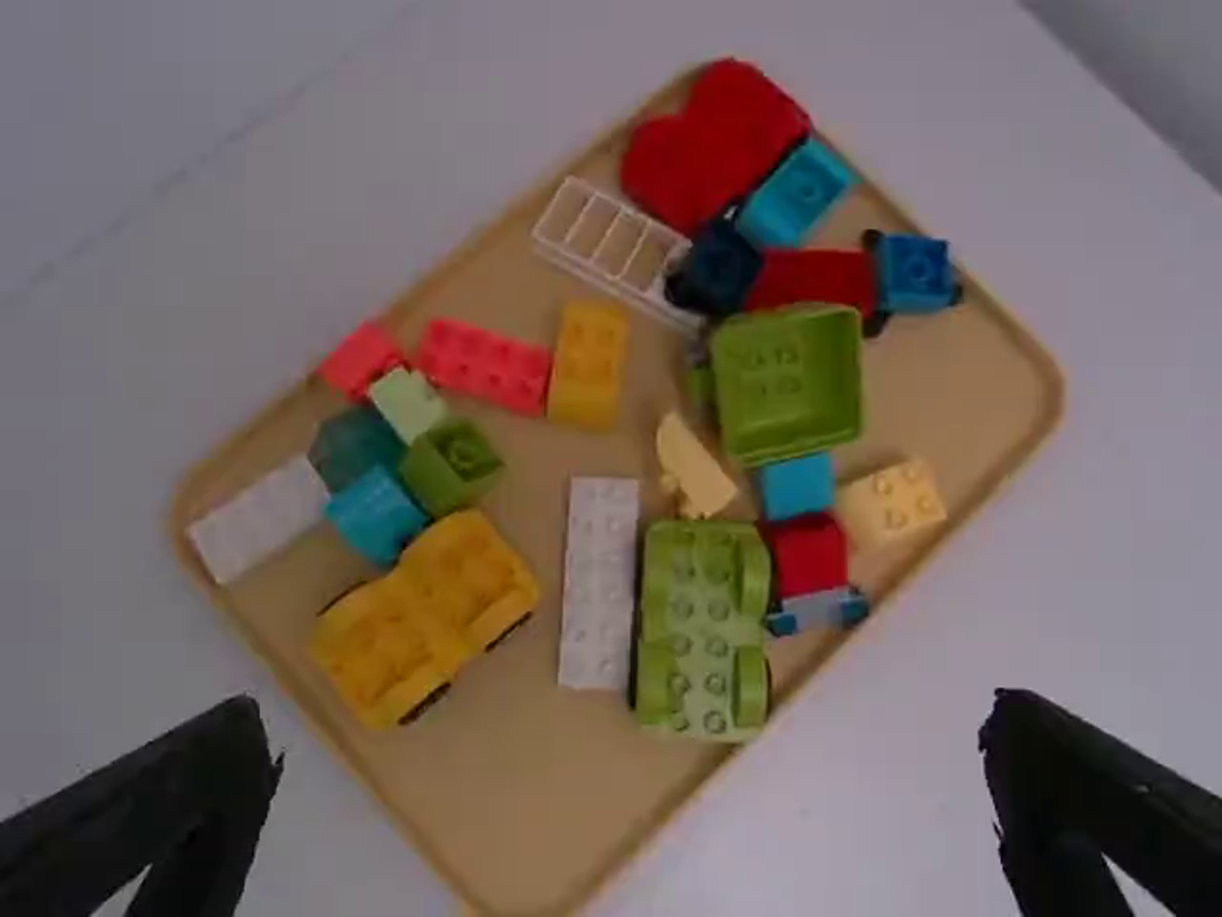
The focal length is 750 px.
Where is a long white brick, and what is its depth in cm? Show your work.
Pixel: (602, 583)
Edges: (592, 690), (605, 479)
Size in the image = √((605 − 592)² + (690 − 479)²) = 211 px
True size ≈ 9.7 cm
Depth = focal length × true size / size in the image = 750 × 9.7 / 211 = 34.5 cm
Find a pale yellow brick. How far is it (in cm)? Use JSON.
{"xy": [892, 501], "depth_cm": 34.8}
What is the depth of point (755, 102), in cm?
37.3
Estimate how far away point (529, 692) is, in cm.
34.4
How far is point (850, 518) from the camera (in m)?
0.352
